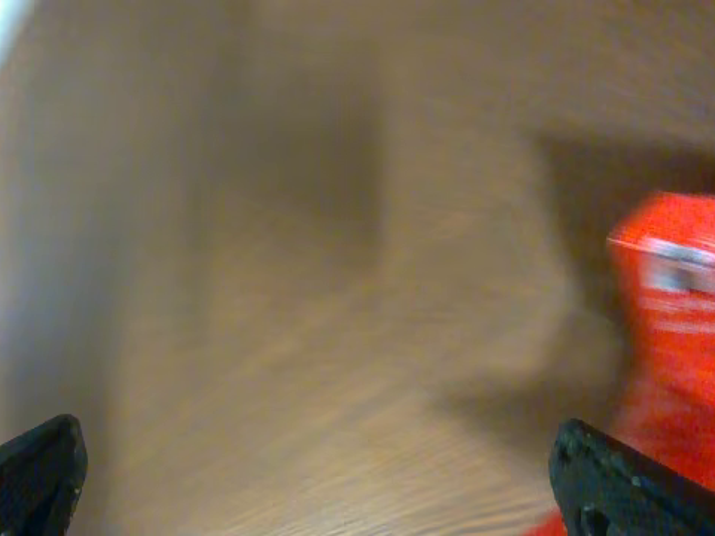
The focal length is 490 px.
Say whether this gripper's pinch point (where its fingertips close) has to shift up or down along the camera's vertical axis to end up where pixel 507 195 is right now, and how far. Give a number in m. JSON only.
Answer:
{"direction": "up", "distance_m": 0.063}

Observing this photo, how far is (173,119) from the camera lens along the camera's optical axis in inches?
9.85

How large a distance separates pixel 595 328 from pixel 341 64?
0.150 m

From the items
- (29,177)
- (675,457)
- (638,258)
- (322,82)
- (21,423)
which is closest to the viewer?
(638,258)

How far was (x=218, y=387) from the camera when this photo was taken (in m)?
0.259

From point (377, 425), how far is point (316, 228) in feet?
0.317

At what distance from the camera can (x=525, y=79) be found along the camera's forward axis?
18.9cm

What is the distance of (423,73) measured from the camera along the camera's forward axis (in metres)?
0.202

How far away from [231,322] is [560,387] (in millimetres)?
157

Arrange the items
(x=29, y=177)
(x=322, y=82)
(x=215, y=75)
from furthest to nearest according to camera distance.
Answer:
(x=29, y=177) → (x=215, y=75) → (x=322, y=82)

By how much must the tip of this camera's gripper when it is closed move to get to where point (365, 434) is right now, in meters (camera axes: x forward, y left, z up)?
(0.137, -0.012, -0.045)

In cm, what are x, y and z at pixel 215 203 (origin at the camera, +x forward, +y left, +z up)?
(24.6, 7.4, 3.4)

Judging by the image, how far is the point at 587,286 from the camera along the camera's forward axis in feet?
0.625

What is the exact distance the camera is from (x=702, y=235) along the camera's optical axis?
14.7 cm

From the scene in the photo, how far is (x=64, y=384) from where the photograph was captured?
30.6 centimetres

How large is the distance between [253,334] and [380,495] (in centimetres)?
9.9

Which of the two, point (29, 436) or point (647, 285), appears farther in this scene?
point (647, 285)

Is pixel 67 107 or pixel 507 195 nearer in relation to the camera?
pixel 507 195

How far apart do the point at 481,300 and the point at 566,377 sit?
4.4 centimetres

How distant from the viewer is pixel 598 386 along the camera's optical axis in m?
0.194

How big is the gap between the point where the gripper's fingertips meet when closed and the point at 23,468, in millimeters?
50

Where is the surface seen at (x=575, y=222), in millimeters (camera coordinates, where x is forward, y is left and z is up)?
(189, -82, 17)

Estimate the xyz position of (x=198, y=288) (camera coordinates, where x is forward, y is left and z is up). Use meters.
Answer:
(0.256, 0.086, -0.011)

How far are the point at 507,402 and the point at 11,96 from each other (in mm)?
344

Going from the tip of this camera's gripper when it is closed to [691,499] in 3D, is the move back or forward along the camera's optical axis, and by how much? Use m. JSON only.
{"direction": "back", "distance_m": 0.028}

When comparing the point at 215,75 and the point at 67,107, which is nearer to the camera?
the point at 215,75

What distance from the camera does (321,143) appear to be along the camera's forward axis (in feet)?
0.726
